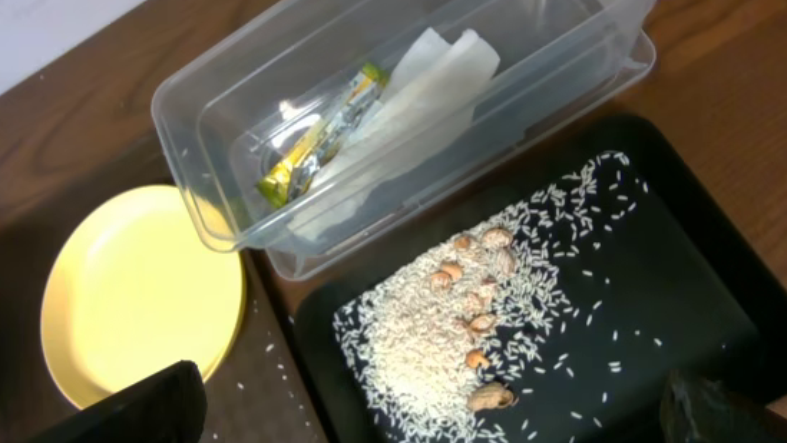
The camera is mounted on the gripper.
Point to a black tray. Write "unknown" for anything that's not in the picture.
(x=718, y=286)
